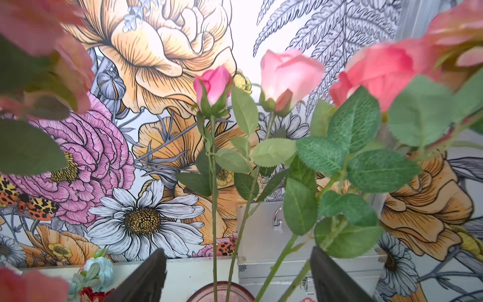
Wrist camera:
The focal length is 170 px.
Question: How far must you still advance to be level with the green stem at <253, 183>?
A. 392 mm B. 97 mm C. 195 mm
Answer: B

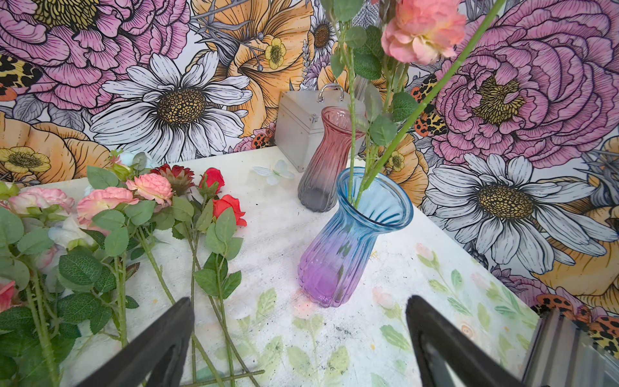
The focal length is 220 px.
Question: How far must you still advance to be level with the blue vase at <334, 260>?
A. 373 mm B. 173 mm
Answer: B

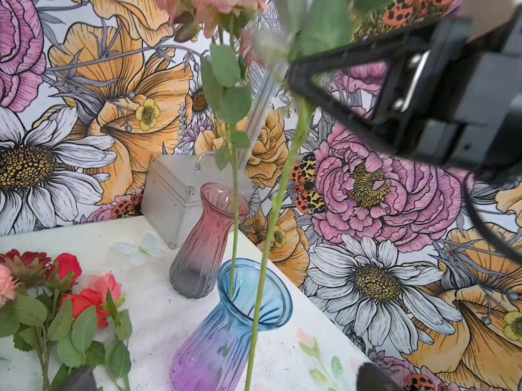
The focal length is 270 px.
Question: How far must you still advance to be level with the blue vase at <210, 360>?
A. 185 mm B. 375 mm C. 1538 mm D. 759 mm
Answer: A

